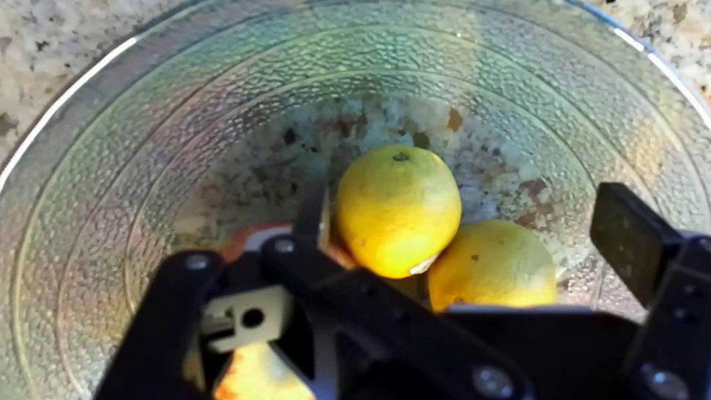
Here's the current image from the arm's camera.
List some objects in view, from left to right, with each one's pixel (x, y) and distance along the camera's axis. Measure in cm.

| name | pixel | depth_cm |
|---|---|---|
| yellow orange fruit | [398, 207] | 20.7 |
| yellow orange fruit | [498, 262] | 21.5 |

